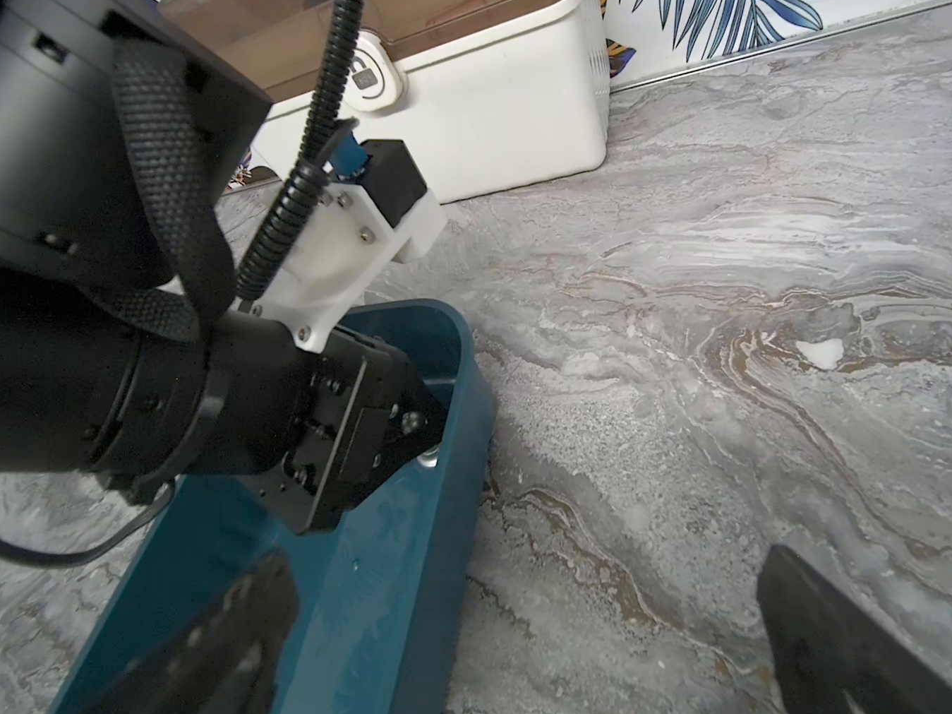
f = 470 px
The dark teal storage box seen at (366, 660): lateral and vertical shift needed to align the TCP in centimetres? Just the number. Use signs: + is right and down.

-8.2, +15.9

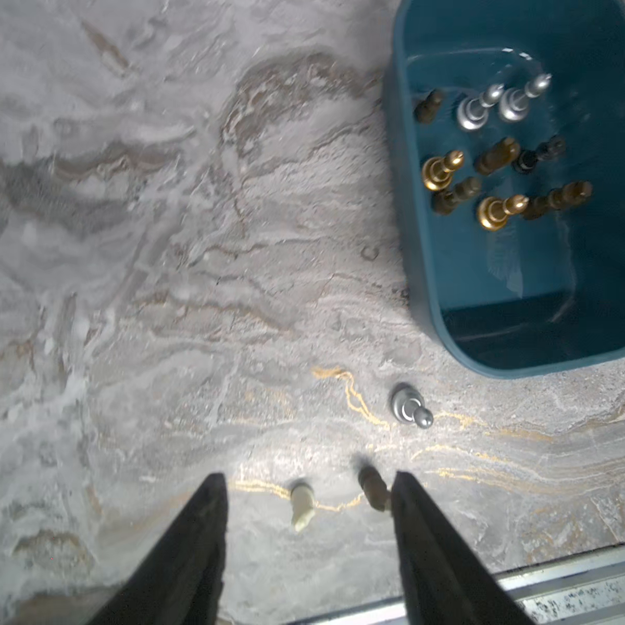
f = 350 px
The brown pawn seen at (450, 198): lateral and vertical shift needed to align the TCP in centimetres? Just the number. Count right and down as positive.

+10.0, -3.2

